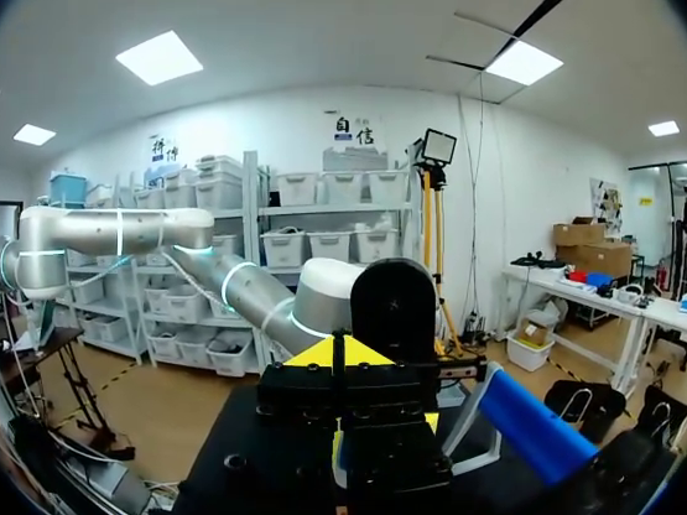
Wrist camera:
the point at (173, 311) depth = 1.70 m
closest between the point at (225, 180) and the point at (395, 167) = The point at (225, 180)
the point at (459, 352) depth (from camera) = 2.18 m
